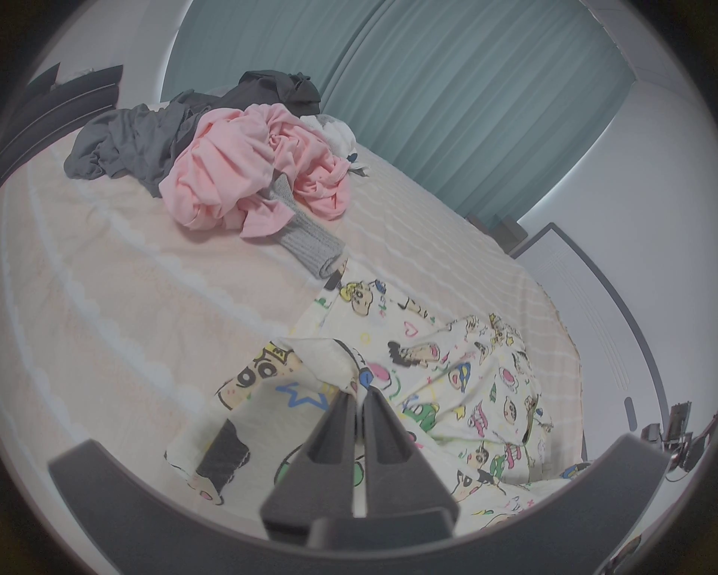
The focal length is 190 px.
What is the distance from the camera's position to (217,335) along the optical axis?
0.418ft

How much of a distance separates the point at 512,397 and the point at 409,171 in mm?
1406

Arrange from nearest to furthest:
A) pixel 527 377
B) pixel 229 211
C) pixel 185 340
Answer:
pixel 185 340, pixel 229 211, pixel 527 377

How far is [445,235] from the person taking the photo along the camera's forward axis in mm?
615

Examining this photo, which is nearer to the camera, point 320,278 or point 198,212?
point 198,212

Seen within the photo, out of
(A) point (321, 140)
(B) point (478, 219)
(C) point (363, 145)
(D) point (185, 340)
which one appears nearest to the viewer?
(D) point (185, 340)

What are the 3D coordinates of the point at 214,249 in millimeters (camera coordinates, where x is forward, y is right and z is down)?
(165, -145, -39)

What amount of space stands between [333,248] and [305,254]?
0.123 feet

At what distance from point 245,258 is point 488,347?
0.402 m

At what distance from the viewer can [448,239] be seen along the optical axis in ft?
2.002

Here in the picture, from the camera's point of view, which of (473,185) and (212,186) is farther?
(473,185)

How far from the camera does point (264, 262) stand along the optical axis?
0.190 metres

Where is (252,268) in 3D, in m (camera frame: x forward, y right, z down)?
(0.179, -0.106, -0.020)

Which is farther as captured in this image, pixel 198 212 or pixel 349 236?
pixel 349 236

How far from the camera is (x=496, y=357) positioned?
31.1 centimetres

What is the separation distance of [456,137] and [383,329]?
57.06 inches

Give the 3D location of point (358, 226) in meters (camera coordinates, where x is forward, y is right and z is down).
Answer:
(0.332, 0.000, -0.108)

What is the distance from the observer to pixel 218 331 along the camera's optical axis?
0.129m

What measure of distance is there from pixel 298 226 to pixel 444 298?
27.4 cm

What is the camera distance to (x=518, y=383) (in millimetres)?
289

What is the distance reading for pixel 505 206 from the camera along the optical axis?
1262 mm

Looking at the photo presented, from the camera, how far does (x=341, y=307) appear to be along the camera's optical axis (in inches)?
7.70

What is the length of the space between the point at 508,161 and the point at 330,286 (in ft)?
5.404
